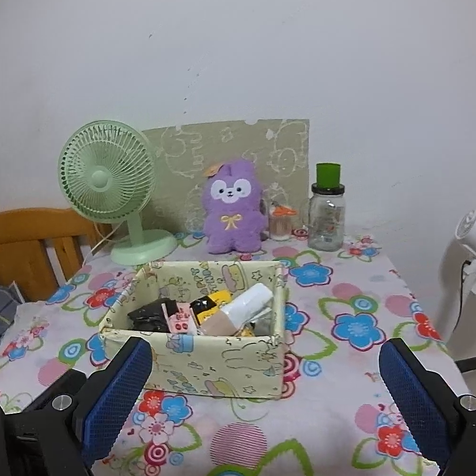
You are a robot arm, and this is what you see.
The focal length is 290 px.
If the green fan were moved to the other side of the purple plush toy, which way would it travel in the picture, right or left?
right
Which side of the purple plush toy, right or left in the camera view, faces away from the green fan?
right
